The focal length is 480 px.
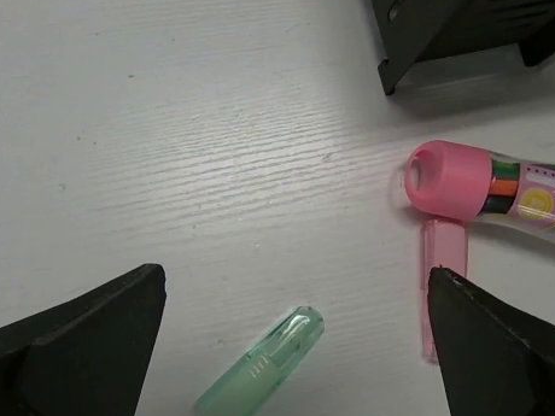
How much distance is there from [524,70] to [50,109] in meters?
0.296

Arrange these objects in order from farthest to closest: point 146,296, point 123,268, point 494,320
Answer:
point 123,268 > point 146,296 > point 494,320

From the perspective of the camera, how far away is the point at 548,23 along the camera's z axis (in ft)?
0.883

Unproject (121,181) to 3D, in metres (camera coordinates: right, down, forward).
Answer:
(-0.089, -0.015, 0.277)

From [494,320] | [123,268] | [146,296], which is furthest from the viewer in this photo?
[123,268]

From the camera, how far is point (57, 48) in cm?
28.5

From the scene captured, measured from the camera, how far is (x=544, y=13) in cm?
24.5

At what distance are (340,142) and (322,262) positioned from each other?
2.90 inches

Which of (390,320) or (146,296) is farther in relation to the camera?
(390,320)

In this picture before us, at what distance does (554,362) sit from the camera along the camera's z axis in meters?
0.071

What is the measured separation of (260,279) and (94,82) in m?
0.149

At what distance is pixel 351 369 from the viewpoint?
27.2cm

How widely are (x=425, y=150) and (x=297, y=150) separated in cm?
7.5

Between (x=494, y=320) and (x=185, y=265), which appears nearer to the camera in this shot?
(x=494, y=320)

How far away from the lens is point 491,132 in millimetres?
298

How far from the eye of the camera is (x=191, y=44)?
0.953 feet

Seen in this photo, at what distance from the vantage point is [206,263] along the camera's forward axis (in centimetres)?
27.4

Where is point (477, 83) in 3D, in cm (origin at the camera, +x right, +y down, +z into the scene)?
(13.0, -8.1, 30.1)

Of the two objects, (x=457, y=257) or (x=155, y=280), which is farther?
(x=457, y=257)

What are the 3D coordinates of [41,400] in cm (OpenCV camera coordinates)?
(-4.2, 3.5, 8.7)

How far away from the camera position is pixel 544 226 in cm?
25.4

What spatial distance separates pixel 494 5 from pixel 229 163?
0.526 feet

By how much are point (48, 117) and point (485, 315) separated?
0.263 metres
